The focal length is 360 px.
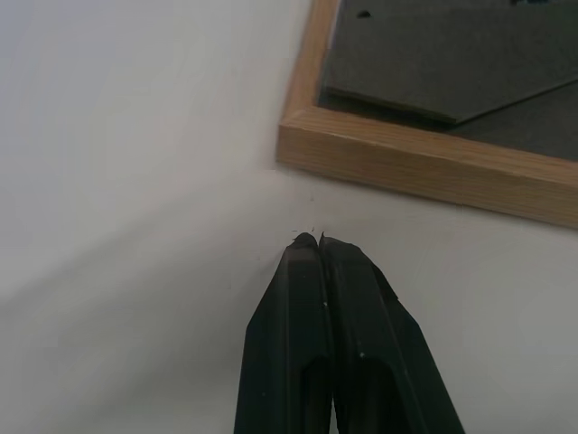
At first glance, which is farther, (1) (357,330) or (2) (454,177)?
(2) (454,177)

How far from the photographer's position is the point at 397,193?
113 millimetres

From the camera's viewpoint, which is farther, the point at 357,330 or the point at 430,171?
the point at 430,171

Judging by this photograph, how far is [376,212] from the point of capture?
0.364 feet

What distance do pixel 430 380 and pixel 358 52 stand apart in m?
0.097

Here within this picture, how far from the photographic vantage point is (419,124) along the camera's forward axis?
0.106m

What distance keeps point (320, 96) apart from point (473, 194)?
5.5 centimetres

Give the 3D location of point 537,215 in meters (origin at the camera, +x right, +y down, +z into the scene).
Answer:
(0.077, -0.001, 0.108)

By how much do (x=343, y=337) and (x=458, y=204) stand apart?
73 millimetres

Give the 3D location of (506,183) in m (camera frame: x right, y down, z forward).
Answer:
(0.061, -0.010, 0.100)

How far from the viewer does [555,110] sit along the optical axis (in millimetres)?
107

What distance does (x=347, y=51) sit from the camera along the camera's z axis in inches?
4.51

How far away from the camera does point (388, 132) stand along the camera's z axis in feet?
0.331

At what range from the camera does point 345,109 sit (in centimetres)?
10.7

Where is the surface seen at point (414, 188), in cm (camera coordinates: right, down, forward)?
(3.8, -0.9, 10.8)

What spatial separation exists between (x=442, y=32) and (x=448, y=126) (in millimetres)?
36

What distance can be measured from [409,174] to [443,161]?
0.010 metres

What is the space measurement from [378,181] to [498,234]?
44 mm

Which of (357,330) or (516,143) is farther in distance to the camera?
(516,143)

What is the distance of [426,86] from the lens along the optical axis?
10.7 centimetres

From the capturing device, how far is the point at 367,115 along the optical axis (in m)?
0.106
